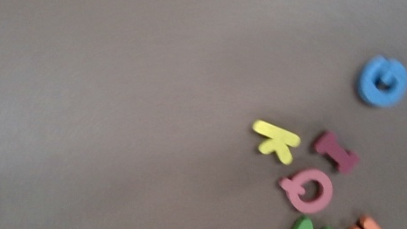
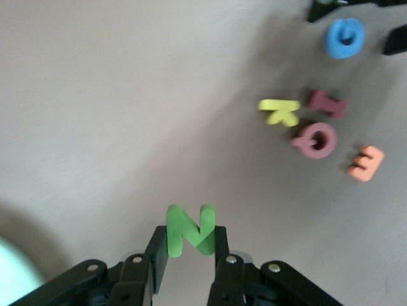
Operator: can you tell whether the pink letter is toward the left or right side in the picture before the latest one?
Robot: Right.
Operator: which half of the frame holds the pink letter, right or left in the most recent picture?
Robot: Right.
